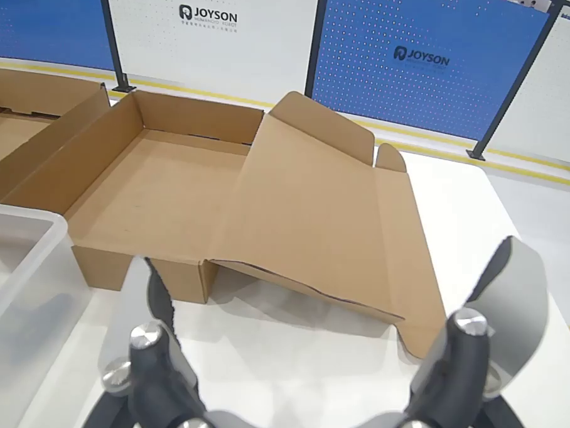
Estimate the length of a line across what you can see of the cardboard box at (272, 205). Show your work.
Real size ≈ 48.3 cm
Endpoints: (50, 157), (424, 239)
Apparent size = √((424 - 50)² + (239 - 157)²) = 383 px
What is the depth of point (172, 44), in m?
2.115
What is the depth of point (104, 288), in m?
0.301
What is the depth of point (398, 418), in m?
0.062
